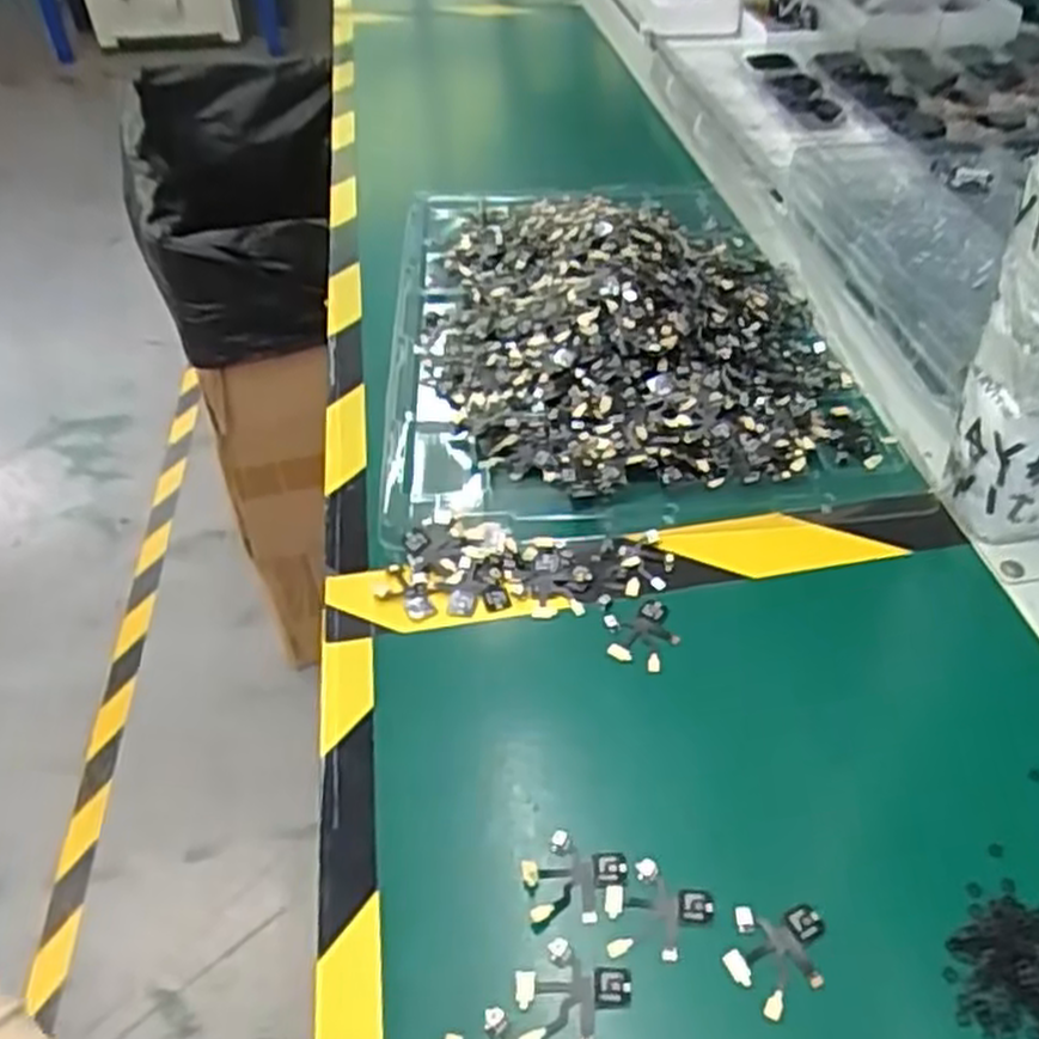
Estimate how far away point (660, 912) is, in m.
0.309
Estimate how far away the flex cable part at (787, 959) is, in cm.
30.0
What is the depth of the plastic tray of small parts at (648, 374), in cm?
56.4
